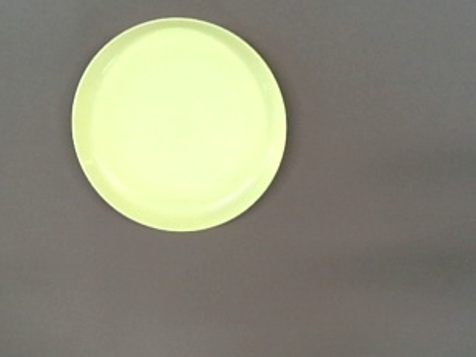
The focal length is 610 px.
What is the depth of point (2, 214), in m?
0.58
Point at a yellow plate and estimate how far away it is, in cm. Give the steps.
Pixel: (178, 112)
Edges: (73, 125), (285, 125)
Span in pixels = 285 - 73 = 212 px
Physical span: about 18.5 cm
Depth = focal length * physical span / span in pixels = 610 * 18.5 / 212 = 53.2 cm
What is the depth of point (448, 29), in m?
0.50
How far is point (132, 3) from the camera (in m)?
0.51
